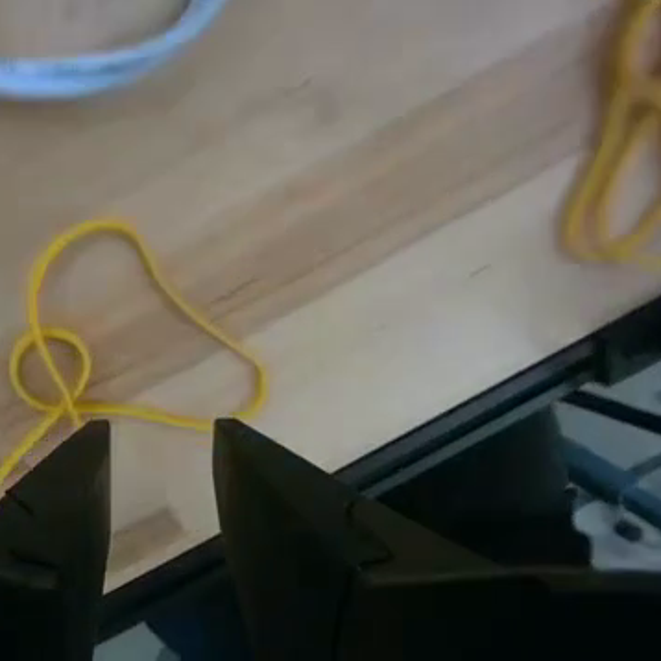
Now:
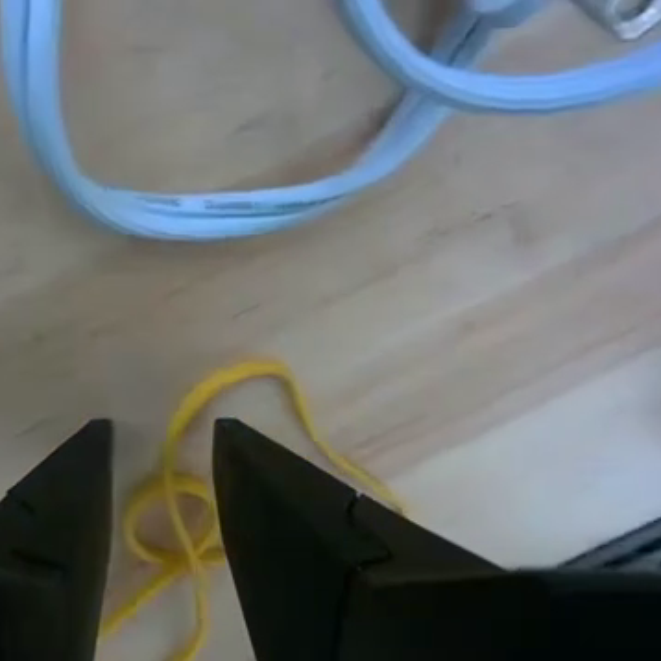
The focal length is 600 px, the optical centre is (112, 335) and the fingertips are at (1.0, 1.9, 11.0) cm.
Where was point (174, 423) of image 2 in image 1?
[33, 276]
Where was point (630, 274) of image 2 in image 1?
[424, 148]
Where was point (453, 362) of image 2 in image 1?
[282, 226]
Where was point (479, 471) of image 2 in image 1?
[329, 328]
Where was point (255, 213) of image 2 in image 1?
[88, 73]
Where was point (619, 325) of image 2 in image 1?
[426, 196]
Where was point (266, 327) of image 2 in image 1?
[107, 189]
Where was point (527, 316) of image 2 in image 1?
[340, 185]
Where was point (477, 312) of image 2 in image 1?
[295, 180]
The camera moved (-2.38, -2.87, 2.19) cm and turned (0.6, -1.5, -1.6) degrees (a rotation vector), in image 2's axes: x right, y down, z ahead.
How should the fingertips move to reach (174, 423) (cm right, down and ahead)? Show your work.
In image 1: (33, 276)
Lens distortion: small
Corrected for the turn = (33, 276) rotated by (-0.6, 1.5, 1.6) degrees = (51, 281)
Disparity in y = 281 - 423 = -142 px
Pixels from centre = 281 - 335 = -54 px
Depth = (focal length * move down - pixels from centre * move ahead) / disparity = (600 * (-2.87) - (-54) * 2.19) / (-142) = (-1722 - (-118.26)) / (-142) = -1603.74 / (-142) = 11.3 cm
Right of the camera = (x - centre x) * depth / focal length = (174 - 112) * 11.3 / 600 = 1.2 cm
Down from the camera = (y - centre y) * depth / focal length = (423 - 335) * 11.3 / 600 = 1.7 cm
From the fingertips = (right, down, depth) - fingertips = (1.2, 1.7, 11.3) - (1.0, 1.9, 11.0) = (0.2, -0.2, 0.3) cm
Between the fingers? yes
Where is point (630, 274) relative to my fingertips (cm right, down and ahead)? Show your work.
In image 1: (424, 148)
Lens distortion: small
Corrected for the turn = (424, 148) rotated by (-0.6, 1.5, 1.6) degrees = (448, 161)
Disparity in x = 448 - 630 = -182 px
Pixels from centre = 448 - 112 = 336 px
Depth = (focal length * move right - pixels from centre * move ahead) / disparity = (600 * (-2.38) - 336 * 2.19) / (-182) = (-1428 - 735.84) / (-182) = -2163.84 / (-182) = 11.9 cm
Right of the camera = (x - centre x) * depth / focal length = (630 - 112) * 11.9 / 600 = 10.3 cm
Down from the camera = (y - centre y) * depth / focal length = (274 - 335) * 11.9 / 600 = -1.2 cm
From the fingertips = (right, down, depth) - fingertips = (10.3, -1.2, 11.9) - (1.0, 1.9, 11.0) = (9.3, -3.1, 0.9) cm
Between the fingers? no
